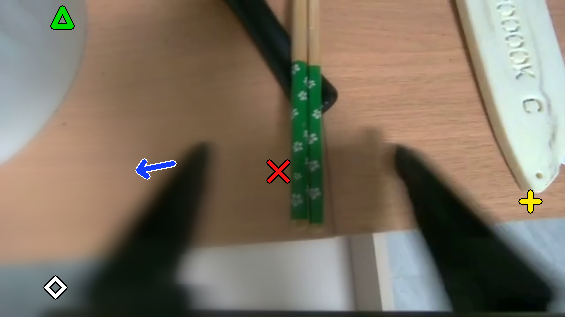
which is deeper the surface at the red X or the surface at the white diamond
surface at the white diamond
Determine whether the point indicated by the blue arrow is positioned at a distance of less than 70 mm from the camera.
No.
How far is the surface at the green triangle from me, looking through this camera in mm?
143
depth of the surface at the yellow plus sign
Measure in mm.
158
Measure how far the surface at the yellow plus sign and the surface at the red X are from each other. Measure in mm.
140
